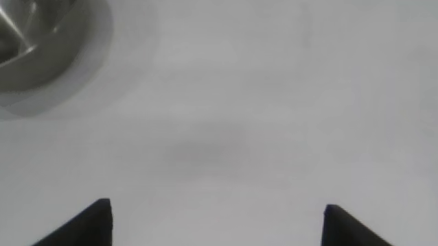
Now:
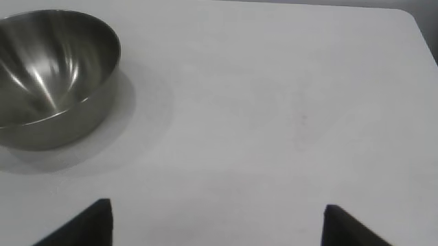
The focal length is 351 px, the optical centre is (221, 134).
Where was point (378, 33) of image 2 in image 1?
out of view
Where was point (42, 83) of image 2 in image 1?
out of view
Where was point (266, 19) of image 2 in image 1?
out of view
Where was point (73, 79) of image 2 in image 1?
[37, 0]
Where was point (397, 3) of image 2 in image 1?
out of view
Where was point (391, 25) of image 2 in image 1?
out of view
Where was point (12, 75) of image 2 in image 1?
out of view
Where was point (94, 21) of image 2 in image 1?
out of view
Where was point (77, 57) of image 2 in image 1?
out of view
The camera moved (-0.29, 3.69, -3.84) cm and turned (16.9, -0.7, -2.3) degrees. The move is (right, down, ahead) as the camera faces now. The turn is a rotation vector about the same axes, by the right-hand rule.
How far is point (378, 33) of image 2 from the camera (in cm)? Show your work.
In image 1: out of view, so can't triangulate
Depth by eye ≈ 57.7 cm
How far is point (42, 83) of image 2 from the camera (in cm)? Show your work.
In image 1: out of view, so can't triangulate
Depth by eye ≈ 47.1 cm
